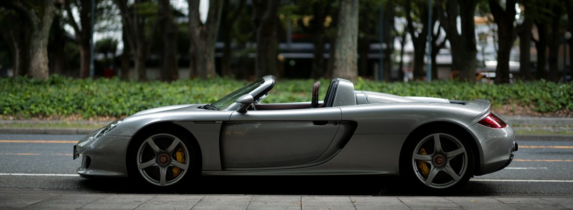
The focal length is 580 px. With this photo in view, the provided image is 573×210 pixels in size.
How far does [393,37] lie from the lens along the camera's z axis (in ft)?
169

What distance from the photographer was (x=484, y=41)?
55656 mm

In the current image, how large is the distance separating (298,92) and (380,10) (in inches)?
859

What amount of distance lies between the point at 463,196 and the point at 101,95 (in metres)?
10.6

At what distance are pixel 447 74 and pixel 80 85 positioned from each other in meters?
60.7

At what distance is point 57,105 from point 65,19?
31.0 metres

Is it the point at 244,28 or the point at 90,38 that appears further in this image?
the point at 244,28

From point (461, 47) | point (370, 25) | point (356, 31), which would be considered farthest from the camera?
point (370, 25)

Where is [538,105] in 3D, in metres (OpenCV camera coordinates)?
(5.80, 0.01, 13.45)

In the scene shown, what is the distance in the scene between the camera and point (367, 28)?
4141 centimetres

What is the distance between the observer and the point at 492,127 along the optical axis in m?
5.11

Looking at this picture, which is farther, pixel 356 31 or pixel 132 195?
pixel 356 31

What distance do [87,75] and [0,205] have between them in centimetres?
3248

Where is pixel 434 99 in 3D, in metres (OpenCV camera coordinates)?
(1.50, -0.05, 5.90)

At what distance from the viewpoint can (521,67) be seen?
2680 centimetres

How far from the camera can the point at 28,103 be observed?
13.4 meters

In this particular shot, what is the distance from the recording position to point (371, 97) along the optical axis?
5.46 meters

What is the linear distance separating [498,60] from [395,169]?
1822 centimetres

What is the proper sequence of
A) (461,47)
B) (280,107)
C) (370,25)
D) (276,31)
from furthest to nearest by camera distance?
(370,25) → (276,31) → (461,47) → (280,107)

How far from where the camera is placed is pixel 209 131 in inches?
199

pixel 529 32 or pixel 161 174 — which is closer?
pixel 161 174

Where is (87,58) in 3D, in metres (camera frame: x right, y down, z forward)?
(-11.49, -2.69, 33.72)

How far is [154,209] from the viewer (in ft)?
12.8
